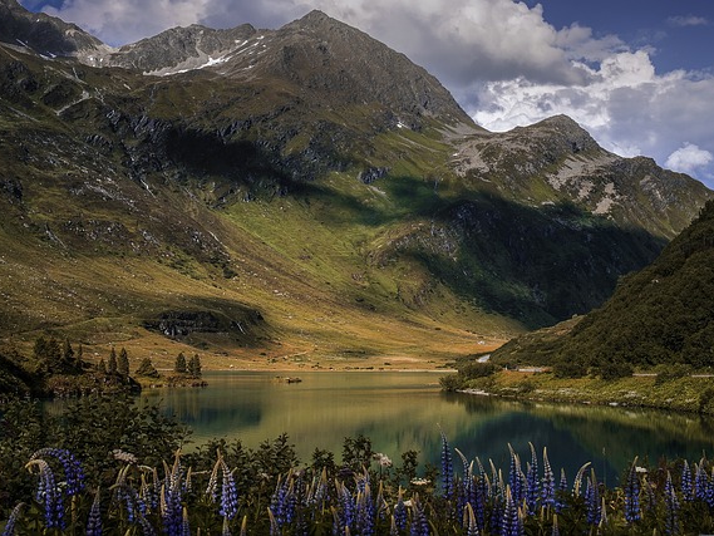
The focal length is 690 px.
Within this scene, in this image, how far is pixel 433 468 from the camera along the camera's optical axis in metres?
23.5

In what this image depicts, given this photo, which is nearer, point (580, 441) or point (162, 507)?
point (162, 507)

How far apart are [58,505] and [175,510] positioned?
2237 mm

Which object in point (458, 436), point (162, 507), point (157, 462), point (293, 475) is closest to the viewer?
point (162, 507)

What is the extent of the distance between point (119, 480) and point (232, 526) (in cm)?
231

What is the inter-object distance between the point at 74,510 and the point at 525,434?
63408mm

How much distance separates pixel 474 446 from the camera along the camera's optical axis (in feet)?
201

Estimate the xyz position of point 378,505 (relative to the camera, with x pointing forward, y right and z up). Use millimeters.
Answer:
(12939, 401, -4437)

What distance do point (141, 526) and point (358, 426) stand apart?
59.6 metres

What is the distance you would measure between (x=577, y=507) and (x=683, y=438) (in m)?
57.5

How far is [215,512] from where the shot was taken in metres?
14.3

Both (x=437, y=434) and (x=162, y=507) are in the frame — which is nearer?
(x=162, y=507)

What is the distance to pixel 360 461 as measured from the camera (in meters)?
27.5

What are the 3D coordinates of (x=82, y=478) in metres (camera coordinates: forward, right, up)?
(15.27, -6.01, -4.62)

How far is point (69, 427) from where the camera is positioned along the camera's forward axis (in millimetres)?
24793

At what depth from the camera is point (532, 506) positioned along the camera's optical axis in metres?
15.3

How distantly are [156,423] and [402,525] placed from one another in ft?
47.5

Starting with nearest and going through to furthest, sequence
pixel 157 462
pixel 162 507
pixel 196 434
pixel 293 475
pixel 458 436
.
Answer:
1. pixel 162 507
2. pixel 293 475
3. pixel 157 462
4. pixel 196 434
5. pixel 458 436

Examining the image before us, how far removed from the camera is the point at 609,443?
63684 millimetres

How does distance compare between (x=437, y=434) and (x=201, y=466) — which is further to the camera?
(x=437, y=434)

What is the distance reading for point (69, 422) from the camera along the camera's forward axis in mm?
25265

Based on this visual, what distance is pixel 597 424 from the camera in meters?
77.2

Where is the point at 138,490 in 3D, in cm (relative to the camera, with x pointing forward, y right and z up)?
(1718, -538, -548)
